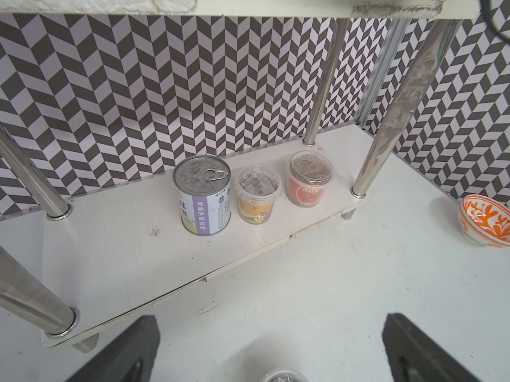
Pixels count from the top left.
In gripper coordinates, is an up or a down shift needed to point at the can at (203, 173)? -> down
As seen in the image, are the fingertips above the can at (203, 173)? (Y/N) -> N
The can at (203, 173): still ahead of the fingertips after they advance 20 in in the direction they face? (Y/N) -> N
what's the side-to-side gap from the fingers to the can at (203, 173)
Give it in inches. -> left by 3.0 in
